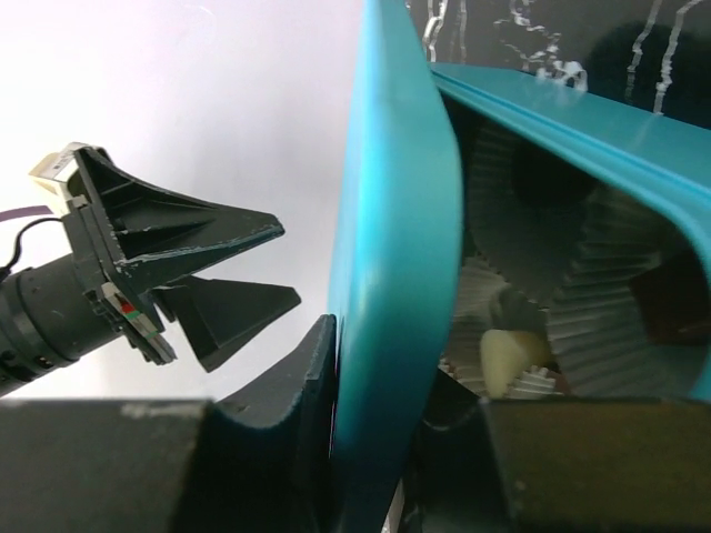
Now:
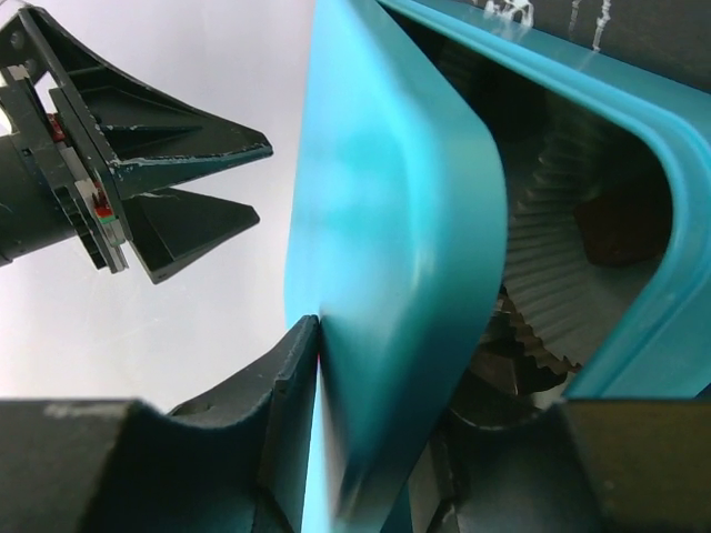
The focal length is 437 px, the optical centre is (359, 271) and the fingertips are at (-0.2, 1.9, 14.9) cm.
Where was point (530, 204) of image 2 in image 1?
[578, 276]
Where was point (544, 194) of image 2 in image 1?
[593, 265]
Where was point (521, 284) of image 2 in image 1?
[576, 361]
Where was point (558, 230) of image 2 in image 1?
[613, 302]
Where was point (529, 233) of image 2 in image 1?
[580, 306]
